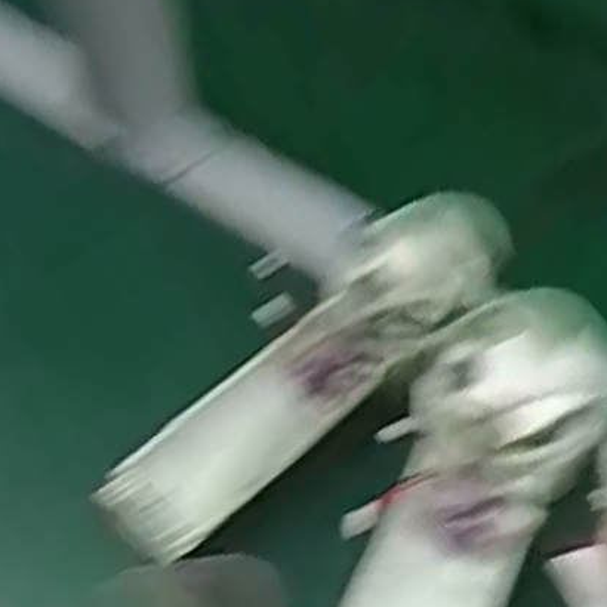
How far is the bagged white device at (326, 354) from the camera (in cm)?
38.5
